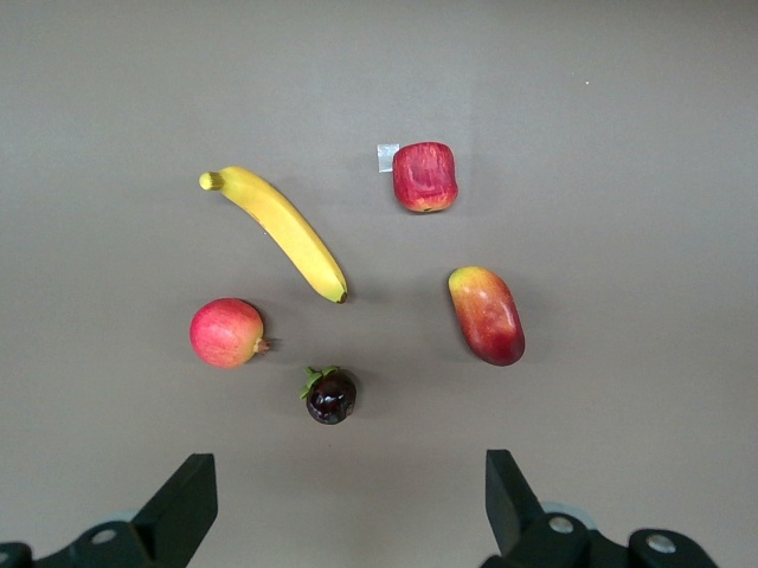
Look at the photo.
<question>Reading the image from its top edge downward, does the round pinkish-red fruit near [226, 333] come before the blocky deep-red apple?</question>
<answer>no</answer>
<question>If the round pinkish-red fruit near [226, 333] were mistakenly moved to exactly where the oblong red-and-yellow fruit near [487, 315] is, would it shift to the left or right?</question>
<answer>right</answer>
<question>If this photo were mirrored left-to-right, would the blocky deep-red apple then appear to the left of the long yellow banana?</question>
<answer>yes</answer>
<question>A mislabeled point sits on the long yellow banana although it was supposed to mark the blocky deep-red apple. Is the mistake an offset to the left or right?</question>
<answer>left</answer>
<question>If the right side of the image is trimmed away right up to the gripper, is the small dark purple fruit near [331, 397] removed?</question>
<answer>no</answer>
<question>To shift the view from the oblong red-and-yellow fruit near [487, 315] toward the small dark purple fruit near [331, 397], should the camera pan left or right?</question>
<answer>left</answer>
